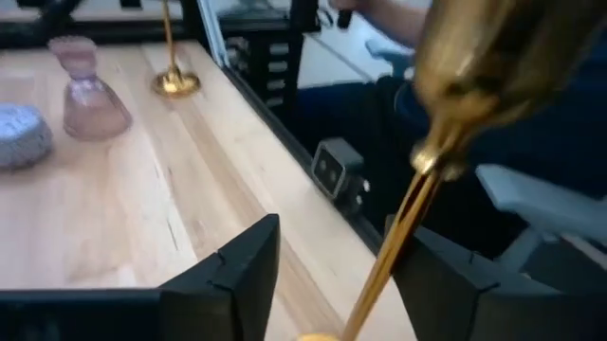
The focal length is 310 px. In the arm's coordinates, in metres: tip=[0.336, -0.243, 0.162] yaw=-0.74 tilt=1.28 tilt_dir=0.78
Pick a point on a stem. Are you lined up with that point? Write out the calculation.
Stem: pixel (394, 247)
Spot straight below the gripper: below the picture
Error right in the picture ≈ 0.013 m
Error up in the picture ≈ -0.020 m, ignoring height (the point only appears above the landing spot because of the viewpoint)
Picture right, in the arm's axes = (cos(yaw), sin(yaw)) = (cos(-0.74), sin(-0.74)) = (0.738, -0.674)
Picture up, in the arm's axes = (-sin(yaw), cos(yaw)) = (0.674, 0.738)
Move = error right * picture right + error up * picture up = 0.013 * (0.738, -0.674) + (-0.020) * (0.674, 0.738) = (-0.004, -0.024) m
New position = tip + move = (0.336, -0.243) + (-0.004, -0.024) = (0.332, -0.267) m
Distance to move = sqrt((-0.004)^2 + (-0.024)^2) = 0.024 m
Lined up (within 0.02 m)? 0.024 >= 0.02, so no
